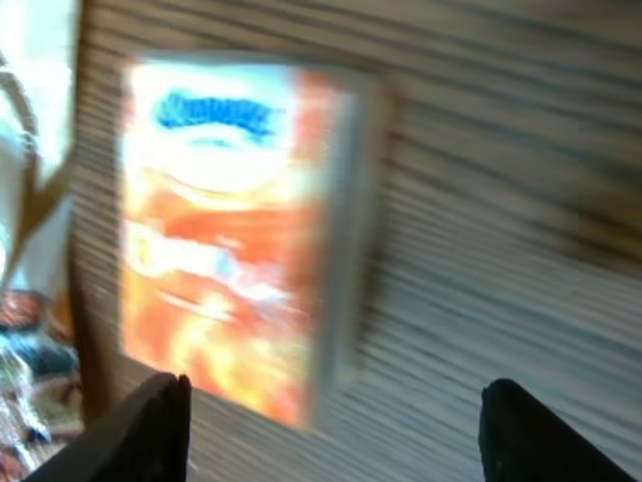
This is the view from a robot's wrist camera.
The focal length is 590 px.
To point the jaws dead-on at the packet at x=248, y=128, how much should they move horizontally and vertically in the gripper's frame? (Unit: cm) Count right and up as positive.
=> -1.7, 3.5
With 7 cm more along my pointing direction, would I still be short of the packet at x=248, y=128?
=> no
